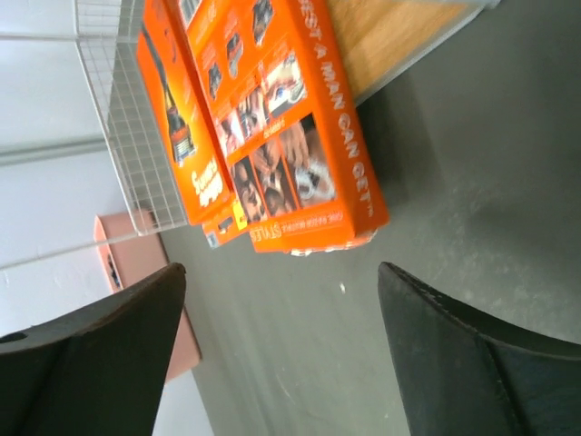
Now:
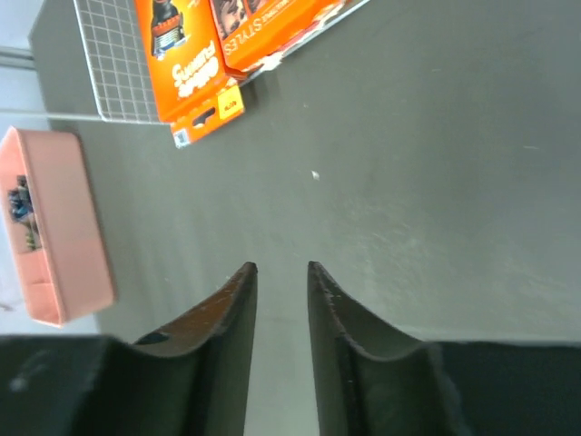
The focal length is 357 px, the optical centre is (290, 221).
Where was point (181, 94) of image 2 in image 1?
[201, 203]
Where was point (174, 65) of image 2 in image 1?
[192, 173]
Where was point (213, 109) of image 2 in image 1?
[231, 218]
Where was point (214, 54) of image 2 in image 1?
[217, 170]
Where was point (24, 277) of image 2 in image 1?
hidden
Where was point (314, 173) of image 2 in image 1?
[342, 287]
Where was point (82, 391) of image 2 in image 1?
on the gripper
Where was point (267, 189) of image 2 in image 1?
[299, 291]
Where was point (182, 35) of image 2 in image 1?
[192, 146]
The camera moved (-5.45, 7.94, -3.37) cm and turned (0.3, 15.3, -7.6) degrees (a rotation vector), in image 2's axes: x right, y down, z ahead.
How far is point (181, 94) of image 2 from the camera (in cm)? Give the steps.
In image 1: (201, 203)
Lens distortion: small
Corrected for the turn = (201, 203) rotated by (-0.3, -15.3, 7.6) degrees = (94, 183)
Shift in y = 183 - 94 = 89 px
Pixels from centre = 183 - 221 = -38 px
Depth = (focal length * move down - pixels from centre * move ahead) / shift = (357 * 7.94 - (-38) * (-3.37)) / 89 = (2834.58 - 128.06) / 89 = 2706.52 / 89 = 30.4 cm
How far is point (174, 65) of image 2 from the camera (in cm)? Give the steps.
In image 1: (192, 173)
Lens distortion: small
Corrected for the turn = (192, 173) rotated by (-0.3, -15.3, 7.6) degrees = (87, 149)
Shift in x = 87 - 174 = -87 px
Pixels from centre = 87 - 290 = -203 px
Depth = (focal length * move right - pixels from centre * move ahead) / shift = (357 * (-5.45) - (-203) * (-3.37)) / (-87) = (-1945.65 - 684.11) / (-87) = -2629.76 / (-87) = 30.2 cm
